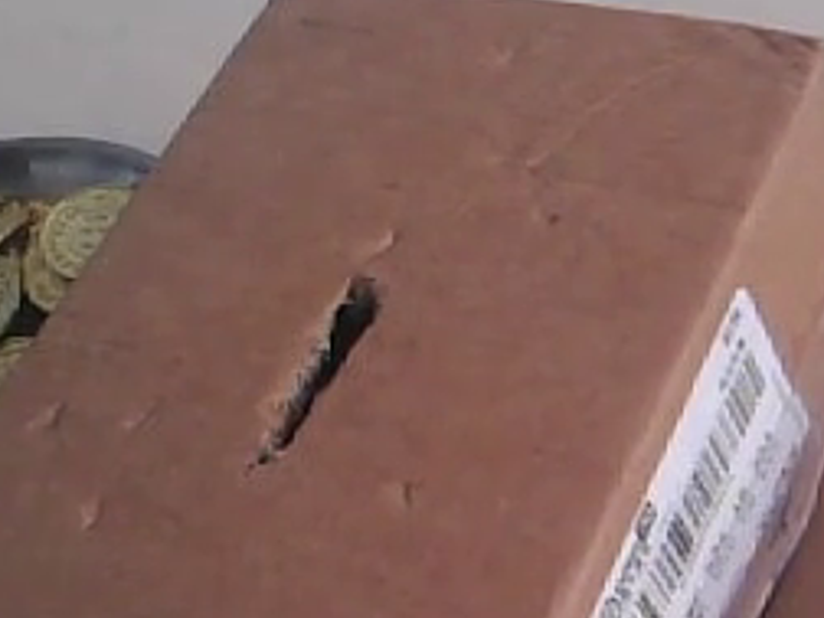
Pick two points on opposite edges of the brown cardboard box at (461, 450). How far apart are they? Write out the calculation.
Real size ≈ 15.3 cm
Edge pixels: (92, 270), (762, 597)
Size in the image = √((762 - 92)² + (597 - 270)²) = 746 px
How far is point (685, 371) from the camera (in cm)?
28.8
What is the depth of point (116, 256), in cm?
33.6
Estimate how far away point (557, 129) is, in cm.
32.5
